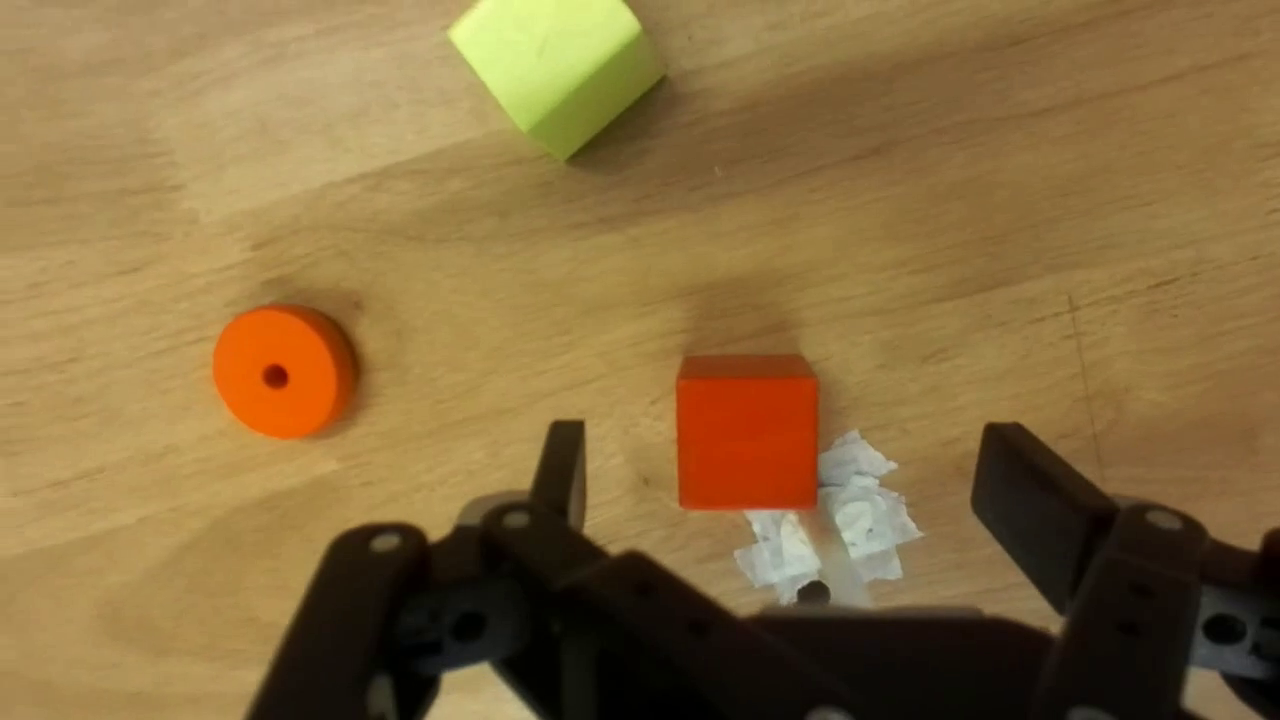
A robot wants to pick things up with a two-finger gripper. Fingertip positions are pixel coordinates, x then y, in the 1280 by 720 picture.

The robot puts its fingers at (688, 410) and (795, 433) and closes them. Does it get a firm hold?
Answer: No

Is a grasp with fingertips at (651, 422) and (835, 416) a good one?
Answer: Yes

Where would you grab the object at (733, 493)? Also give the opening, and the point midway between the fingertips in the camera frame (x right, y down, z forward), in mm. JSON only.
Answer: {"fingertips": [[637, 417], [851, 418]], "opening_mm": 55, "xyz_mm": [26, 14, 189]}

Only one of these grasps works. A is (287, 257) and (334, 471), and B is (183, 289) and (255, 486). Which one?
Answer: A

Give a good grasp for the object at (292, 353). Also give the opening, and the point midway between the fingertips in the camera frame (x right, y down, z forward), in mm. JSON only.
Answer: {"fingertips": [[248, 267], [337, 463]], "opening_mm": 59, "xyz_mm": [-96, 1, 203]}

